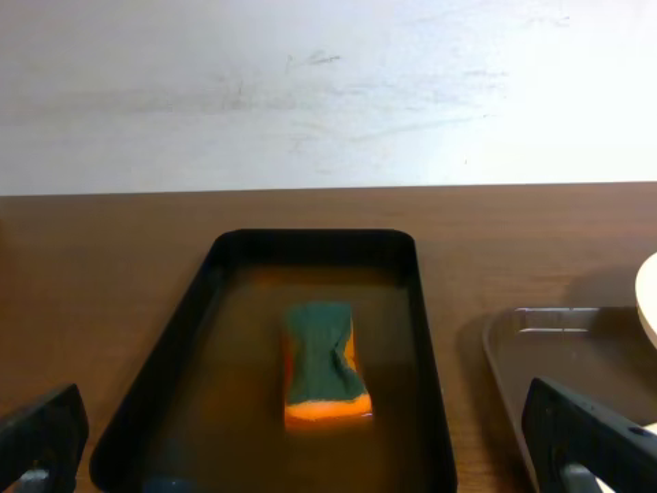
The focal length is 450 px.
### Which way along the image's horizontal axis does the black tray located at (x=195, y=437) need to go to meet the wet tray located at (x=578, y=347)? Reply with left or right.
right

### In the wrist camera image, does the sponge need to be moved right or left to be at the black tray located at (x=195, y=437)?
left

### in the photo, does the black tray located at (x=195, y=437) have to go down or up to get to the wet tray located at (x=578, y=347)?
up

### Is the gripper opening of 4.5 inches wide enough to fit around the sponge?
yes

